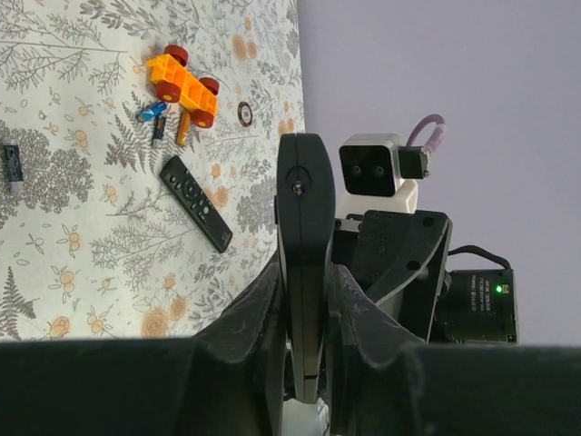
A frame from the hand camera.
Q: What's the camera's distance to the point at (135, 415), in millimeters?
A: The depth is 31 mm.
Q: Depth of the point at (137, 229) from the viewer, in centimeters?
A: Looks like 44 cm.
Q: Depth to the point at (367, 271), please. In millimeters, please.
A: Maybe 251 mm.
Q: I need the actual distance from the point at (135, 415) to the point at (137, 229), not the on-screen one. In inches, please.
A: Roughly 17 in in a straight line.
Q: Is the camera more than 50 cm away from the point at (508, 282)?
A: No
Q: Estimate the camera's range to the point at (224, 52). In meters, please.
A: About 0.59 m from the camera.
